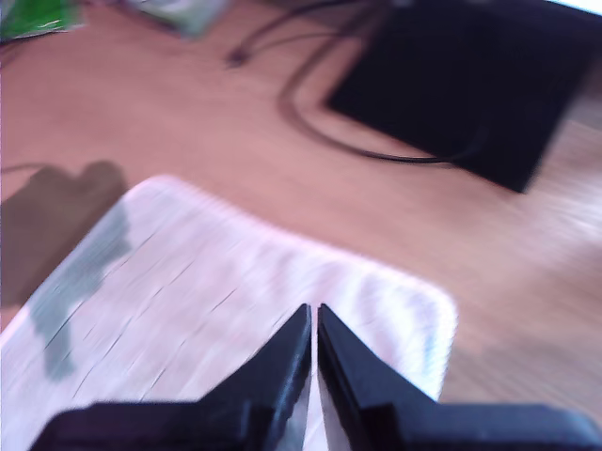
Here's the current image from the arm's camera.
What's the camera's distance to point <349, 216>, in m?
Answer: 0.330 metres.
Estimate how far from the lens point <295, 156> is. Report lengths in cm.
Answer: 36.0 centimetres.
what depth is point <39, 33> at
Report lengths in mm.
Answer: 461 millimetres.
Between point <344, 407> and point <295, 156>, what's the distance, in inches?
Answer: 11.5 inches.
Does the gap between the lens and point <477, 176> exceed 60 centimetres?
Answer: No.
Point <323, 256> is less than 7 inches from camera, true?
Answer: No.
